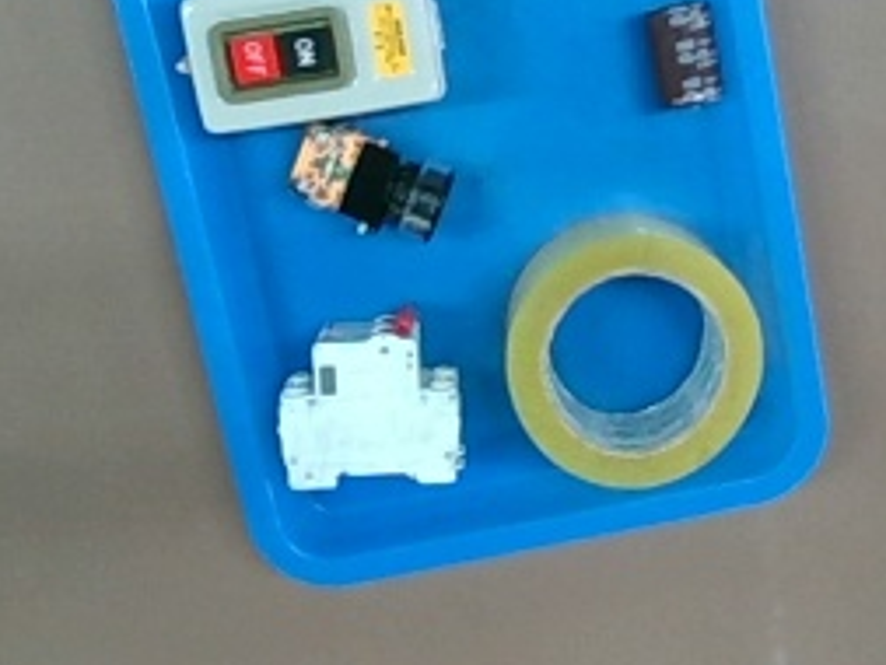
[request] What width must the gripper clear to close on the tape at <618, 449> in inches?
[reply] Around 4.3 inches
[request] In this picture, how far from the camera is the tape at <618, 449> in inches?
[reply] Around 23.3 inches
